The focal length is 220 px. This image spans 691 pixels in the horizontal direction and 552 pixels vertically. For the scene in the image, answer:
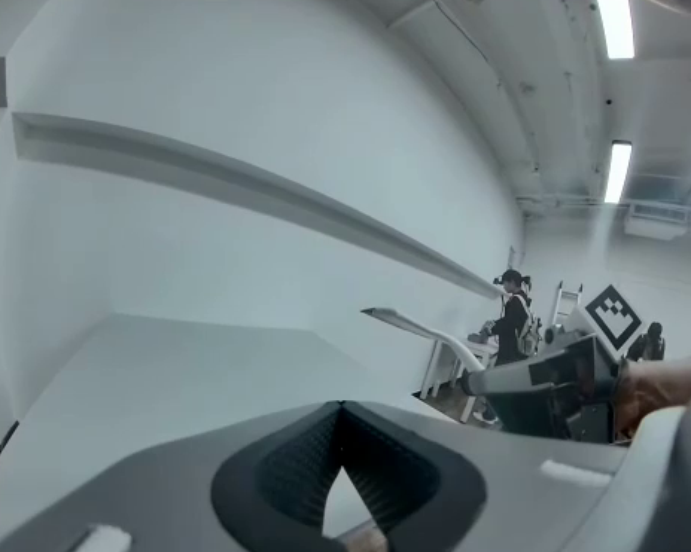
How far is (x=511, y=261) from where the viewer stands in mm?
3583

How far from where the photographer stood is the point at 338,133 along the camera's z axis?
3.734 feet

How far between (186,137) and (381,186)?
1.08 m

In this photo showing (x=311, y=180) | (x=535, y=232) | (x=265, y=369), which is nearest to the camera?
(x=265, y=369)

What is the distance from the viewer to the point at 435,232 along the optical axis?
1.83m

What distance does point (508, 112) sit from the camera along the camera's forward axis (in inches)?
75.64

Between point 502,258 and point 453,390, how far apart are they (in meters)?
2.22

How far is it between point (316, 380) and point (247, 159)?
90.5cm

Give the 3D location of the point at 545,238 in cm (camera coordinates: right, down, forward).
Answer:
(418.9, -86.3, 384.2)

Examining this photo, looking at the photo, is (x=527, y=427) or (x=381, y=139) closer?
(x=527, y=427)

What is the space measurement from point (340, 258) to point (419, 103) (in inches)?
56.59

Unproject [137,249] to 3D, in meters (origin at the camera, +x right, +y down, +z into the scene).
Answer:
(-0.848, -0.127, 0.737)

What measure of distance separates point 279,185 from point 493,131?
2.87m

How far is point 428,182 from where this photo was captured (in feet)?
5.58

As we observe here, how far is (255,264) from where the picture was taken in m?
1.07

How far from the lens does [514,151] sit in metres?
2.49

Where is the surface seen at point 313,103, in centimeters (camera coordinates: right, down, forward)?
(-16.2, -89.0, 101.7)

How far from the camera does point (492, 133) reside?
2.35 meters

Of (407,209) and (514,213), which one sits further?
(514,213)

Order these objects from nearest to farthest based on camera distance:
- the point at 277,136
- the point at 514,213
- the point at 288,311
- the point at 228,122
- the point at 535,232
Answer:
the point at 228,122 → the point at 277,136 → the point at 288,311 → the point at 514,213 → the point at 535,232

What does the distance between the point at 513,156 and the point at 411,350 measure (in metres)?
3.05

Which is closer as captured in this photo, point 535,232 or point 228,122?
point 228,122

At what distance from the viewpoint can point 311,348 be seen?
99.3 centimetres
